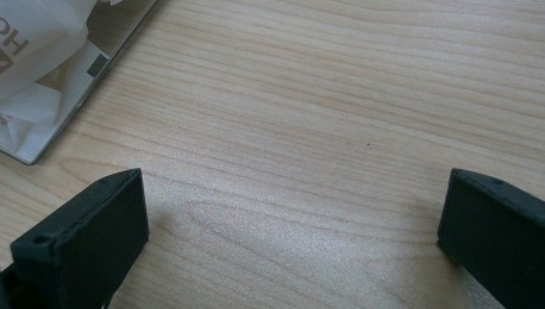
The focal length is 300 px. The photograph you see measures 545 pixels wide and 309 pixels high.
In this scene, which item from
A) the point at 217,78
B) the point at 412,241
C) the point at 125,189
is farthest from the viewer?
the point at 217,78

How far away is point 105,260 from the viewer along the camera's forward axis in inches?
2.54

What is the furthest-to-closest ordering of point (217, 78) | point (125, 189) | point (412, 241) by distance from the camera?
point (217, 78) → point (412, 241) → point (125, 189)

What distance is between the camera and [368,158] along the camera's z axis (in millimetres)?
108

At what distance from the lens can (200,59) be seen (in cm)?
12.9

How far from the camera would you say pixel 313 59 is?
0.129 metres

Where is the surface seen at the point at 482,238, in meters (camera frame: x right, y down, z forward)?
(0.047, 0.019, 0.069)

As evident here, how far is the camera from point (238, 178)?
0.105 m

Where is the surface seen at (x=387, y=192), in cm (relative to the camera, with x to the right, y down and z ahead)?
(3.9, 1.3, 10.3)

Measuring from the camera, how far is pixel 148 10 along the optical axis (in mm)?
139

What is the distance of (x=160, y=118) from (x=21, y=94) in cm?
4.8

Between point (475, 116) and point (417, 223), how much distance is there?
5.1 centimetres

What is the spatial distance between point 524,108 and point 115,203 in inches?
5.70

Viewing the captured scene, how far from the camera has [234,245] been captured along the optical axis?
3.72 inches

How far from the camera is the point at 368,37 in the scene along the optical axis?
5.34 inches

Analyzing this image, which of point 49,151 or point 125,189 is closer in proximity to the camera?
point 125,189

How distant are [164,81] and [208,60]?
21mm

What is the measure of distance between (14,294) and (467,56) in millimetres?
163

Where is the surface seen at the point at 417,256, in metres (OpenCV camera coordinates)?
(0.044, 0.031, 0.093)

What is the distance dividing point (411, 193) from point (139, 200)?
0.279 feet

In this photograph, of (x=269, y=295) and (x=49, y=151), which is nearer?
(x=269, y=295)

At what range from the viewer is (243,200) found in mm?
101

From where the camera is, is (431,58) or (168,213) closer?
(168,213)
